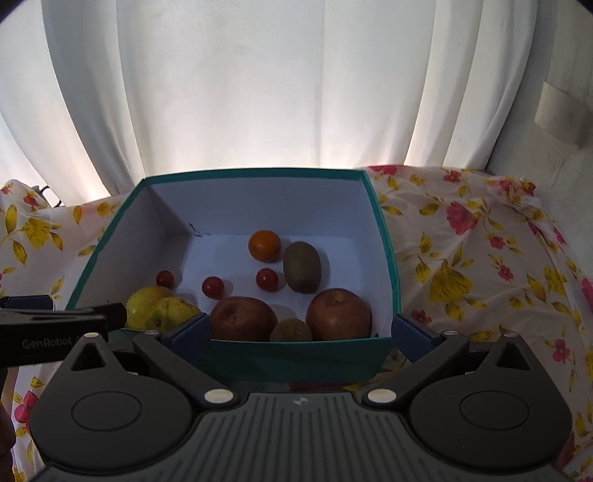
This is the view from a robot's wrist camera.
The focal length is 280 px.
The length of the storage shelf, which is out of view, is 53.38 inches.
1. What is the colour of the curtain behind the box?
White
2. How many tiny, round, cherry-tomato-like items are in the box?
There are three tiny, round, cherry-tomato-like items in the box.
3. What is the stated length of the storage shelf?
53.38 inches
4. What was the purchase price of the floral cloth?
Cannot be determined from the photo
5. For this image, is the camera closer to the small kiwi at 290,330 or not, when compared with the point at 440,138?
Yes
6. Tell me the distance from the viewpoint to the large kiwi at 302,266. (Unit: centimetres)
In this image, the depth of the large kiwi at 302,266 is roughly 31.3 centimeters.
